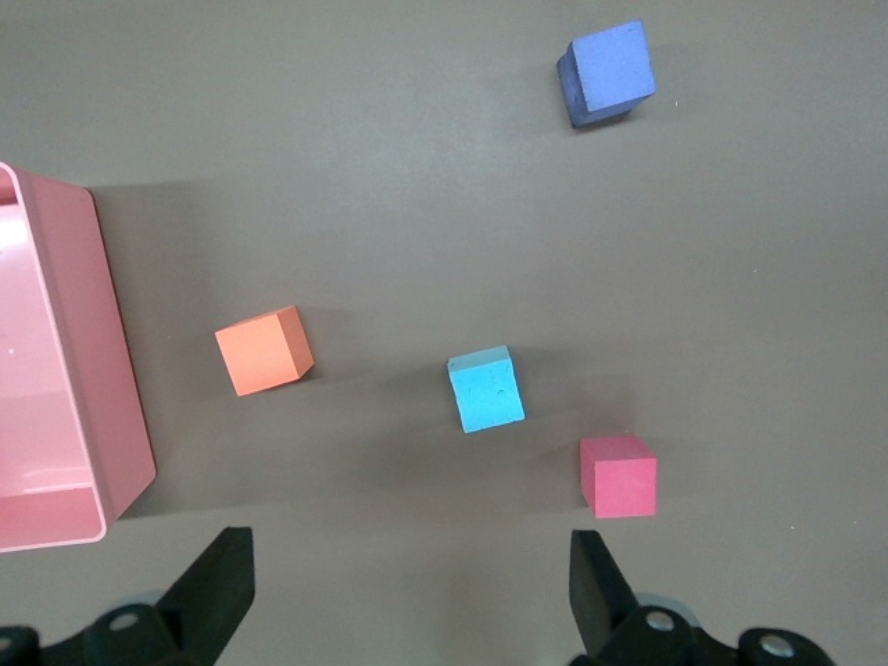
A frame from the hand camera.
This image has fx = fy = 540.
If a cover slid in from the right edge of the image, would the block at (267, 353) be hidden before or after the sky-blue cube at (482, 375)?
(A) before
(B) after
B
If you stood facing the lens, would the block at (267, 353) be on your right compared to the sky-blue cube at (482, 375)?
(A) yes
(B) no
A
